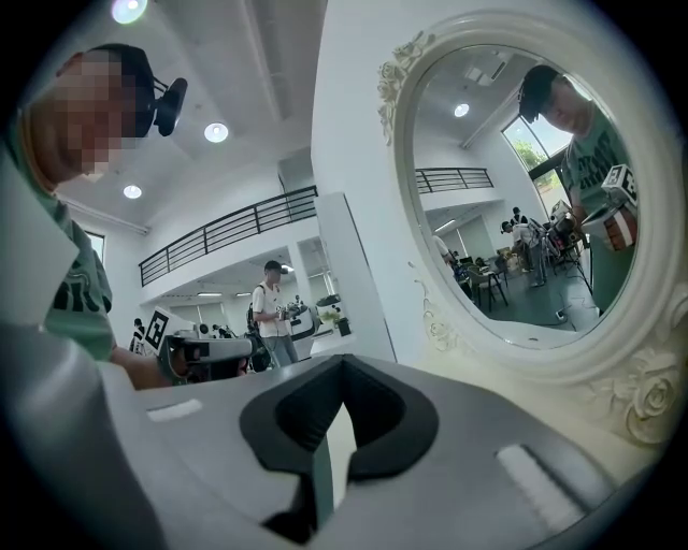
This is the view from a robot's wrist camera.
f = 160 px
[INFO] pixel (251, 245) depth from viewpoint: 324.8 centimeters
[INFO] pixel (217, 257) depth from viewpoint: 319.6 centimeters
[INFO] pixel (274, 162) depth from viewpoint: 350.4 centimeters
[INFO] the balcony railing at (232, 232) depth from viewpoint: 329.1 centimeters
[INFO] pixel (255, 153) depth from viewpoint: 332.9 centimeters
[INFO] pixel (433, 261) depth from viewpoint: 41.1 centimeters
